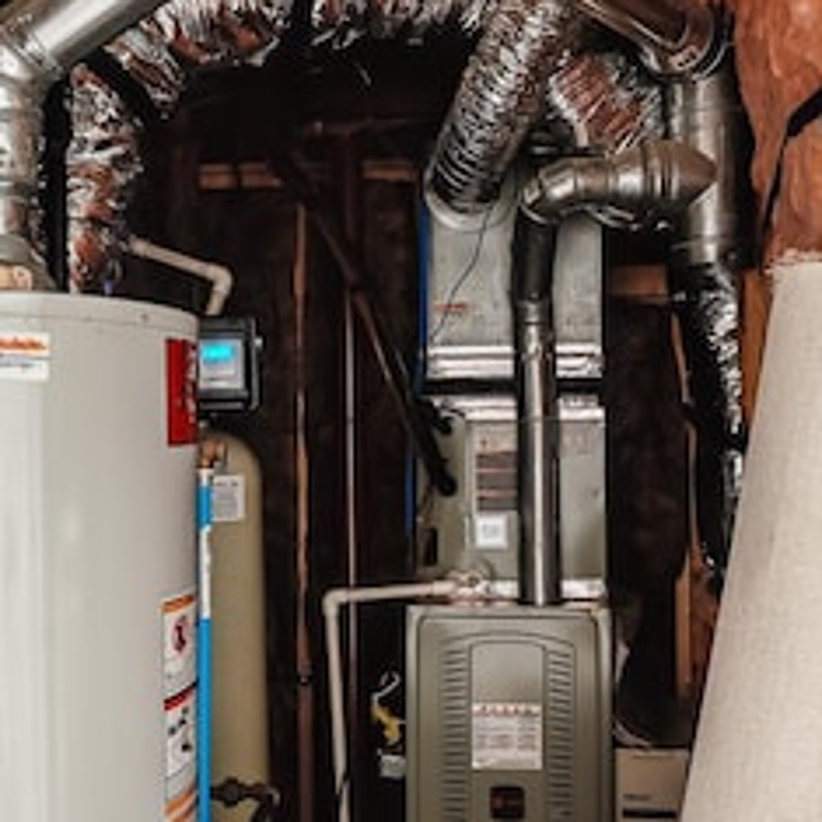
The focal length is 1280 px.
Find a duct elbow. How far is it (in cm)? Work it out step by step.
Position in the image: (620, 183)
Edges: (522, 197), (715, 169)
Apparent size = sqrt((715 - 522)**2 + (197 - 169)**2) = 195 px
Actual size ~ 38.0 cm
Distance = focal length * actual size / apparent size = 1280 * 38.0 / 195 = 249.4 cm
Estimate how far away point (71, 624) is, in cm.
153.6
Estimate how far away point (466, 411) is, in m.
2.99
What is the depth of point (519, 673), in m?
2.77
